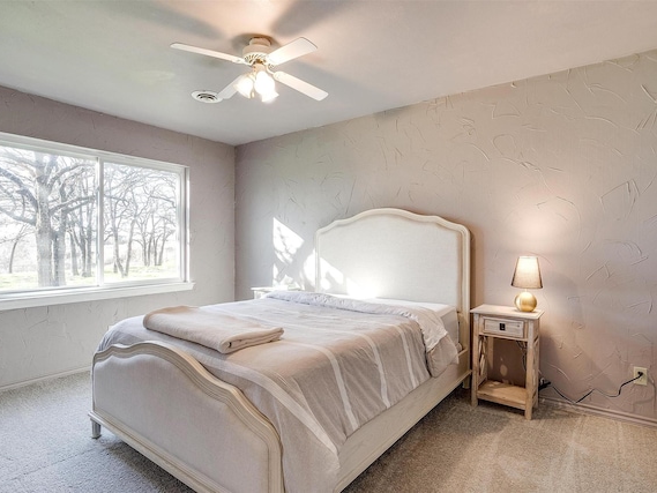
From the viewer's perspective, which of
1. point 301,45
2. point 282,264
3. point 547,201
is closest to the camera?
point 301,45

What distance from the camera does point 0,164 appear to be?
298 centimetres

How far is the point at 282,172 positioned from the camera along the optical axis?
14.2ft

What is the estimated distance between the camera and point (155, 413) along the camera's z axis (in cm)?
183

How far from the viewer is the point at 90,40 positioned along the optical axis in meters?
2.23

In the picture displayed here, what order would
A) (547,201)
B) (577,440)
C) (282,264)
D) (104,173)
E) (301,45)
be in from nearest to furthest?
(301,45)
(577,440)
(547,201)
(104,173)
(282,264)

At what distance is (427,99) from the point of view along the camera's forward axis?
326 centimetres

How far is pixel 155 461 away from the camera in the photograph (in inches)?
71.1

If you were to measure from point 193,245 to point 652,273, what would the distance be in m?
4.05

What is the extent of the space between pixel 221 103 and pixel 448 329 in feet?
8.64

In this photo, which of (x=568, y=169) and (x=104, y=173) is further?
(x=104, y=173)

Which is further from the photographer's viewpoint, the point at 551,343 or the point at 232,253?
the point at 232,253

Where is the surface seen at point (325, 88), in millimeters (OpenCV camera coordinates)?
(-30, -1225, 2971)

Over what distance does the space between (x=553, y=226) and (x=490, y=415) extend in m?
1.38

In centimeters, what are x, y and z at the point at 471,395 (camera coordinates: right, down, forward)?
(102, 107, 279)

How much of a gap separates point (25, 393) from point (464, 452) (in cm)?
320

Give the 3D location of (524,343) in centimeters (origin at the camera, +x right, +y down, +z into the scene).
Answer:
(140, 69, 279)

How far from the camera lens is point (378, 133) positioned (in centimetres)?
359

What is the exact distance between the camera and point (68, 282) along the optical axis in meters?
3.40

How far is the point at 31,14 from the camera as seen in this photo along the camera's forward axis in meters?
1.96

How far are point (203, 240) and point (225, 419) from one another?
3240mm

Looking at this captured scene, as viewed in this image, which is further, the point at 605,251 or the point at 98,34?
the point at 605,251

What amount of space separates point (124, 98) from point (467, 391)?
3646 mm
